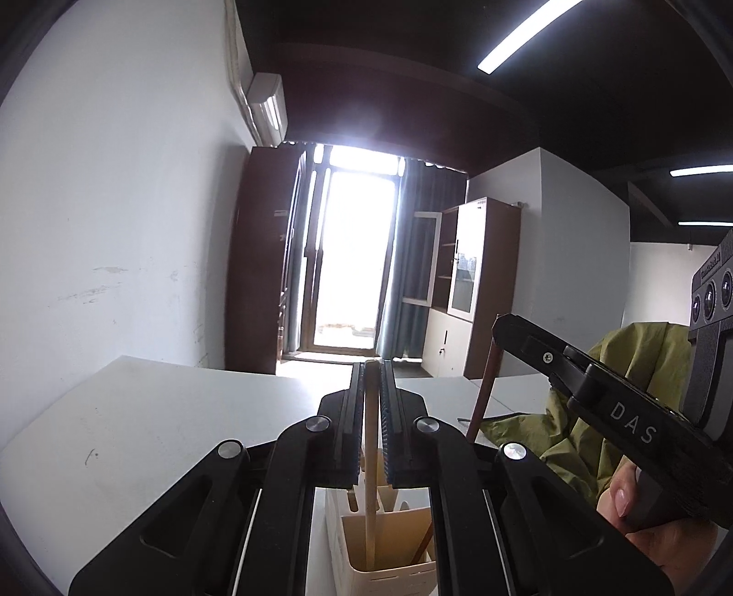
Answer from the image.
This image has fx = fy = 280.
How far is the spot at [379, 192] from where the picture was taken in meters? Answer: Estimated at 3.22 meters.
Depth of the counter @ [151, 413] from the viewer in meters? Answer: I'd estimate 0.43 meters.
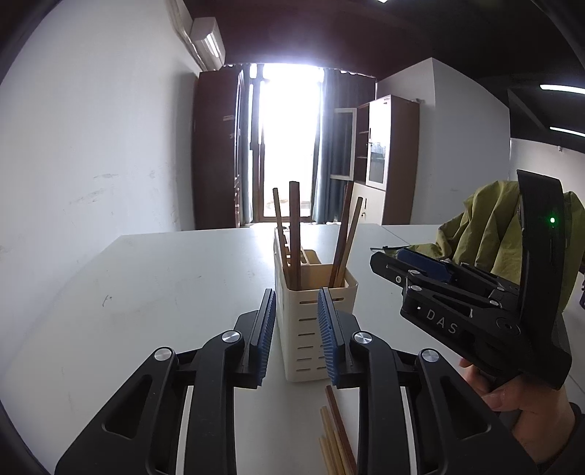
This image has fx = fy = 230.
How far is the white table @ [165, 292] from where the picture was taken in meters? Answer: Estimated at 0.46 meters.
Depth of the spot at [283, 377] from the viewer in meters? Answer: I'd estimate 0.29 meters.
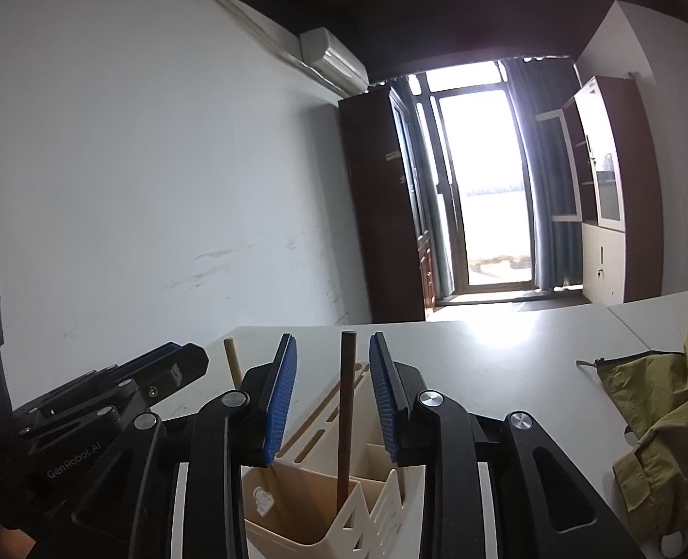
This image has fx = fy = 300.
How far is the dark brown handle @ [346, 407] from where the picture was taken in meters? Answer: Estimated at 0.14 meters.
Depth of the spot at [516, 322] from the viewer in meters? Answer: I'd estimate 0.65 meters.
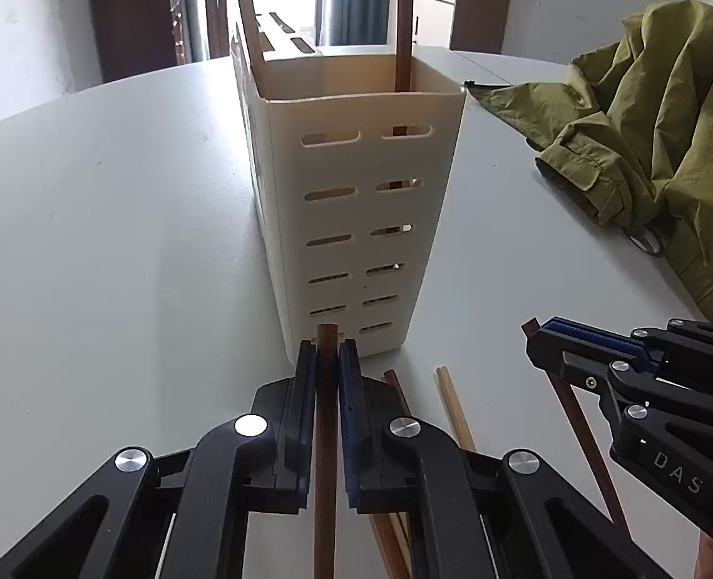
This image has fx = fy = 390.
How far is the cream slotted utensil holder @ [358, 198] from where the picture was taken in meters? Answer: Estimated at 0.14 meters.
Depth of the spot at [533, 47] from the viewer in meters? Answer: I'd estimate 1.80 meters.
